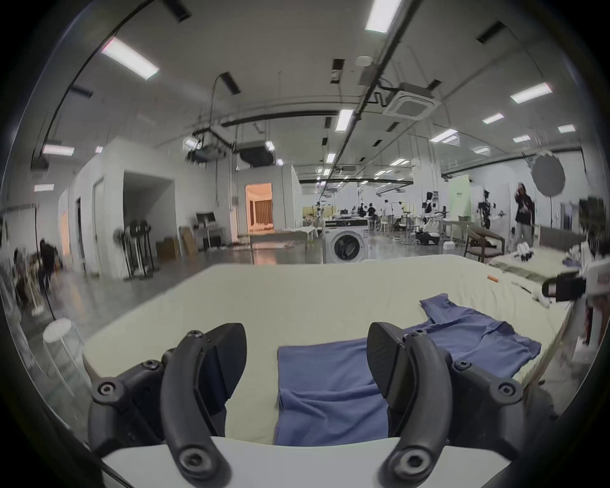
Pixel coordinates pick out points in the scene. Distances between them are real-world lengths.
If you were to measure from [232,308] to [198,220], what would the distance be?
5.698 meters

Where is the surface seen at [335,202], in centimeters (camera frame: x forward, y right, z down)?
(844.6, 146.5, -199.5)

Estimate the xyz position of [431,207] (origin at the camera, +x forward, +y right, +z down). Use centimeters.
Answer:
(428.0, 361.3, -106.0)

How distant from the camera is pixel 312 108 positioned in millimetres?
5683

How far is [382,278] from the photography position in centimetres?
89.2

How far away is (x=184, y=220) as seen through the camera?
4880 mm

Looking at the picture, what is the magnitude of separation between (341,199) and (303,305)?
27.225 feet

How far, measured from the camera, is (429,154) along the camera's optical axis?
5.848 m

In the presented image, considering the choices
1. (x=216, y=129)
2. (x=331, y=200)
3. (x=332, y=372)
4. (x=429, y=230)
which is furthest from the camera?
(x=331, y=200)

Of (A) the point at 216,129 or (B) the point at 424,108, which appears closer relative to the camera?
(B) the point at 424,108

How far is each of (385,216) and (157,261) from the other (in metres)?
9.264

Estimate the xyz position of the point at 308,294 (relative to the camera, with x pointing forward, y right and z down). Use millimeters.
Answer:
(773, 11, 220)

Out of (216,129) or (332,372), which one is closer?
(332,372)

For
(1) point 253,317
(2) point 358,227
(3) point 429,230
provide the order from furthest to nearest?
(3) point 429,230 → (2) point 358,227 → (1) point 253,317

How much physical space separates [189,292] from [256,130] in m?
8.785

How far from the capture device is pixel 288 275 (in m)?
1.033

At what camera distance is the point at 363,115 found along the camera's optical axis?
20.384 ft

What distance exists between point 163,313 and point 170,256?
5199 millimetres

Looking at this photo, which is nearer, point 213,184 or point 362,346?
point 362,346

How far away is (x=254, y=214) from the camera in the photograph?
24.602ft

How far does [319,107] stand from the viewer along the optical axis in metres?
5.636

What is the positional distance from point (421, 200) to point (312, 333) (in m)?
7.786

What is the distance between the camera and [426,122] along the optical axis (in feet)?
18.431
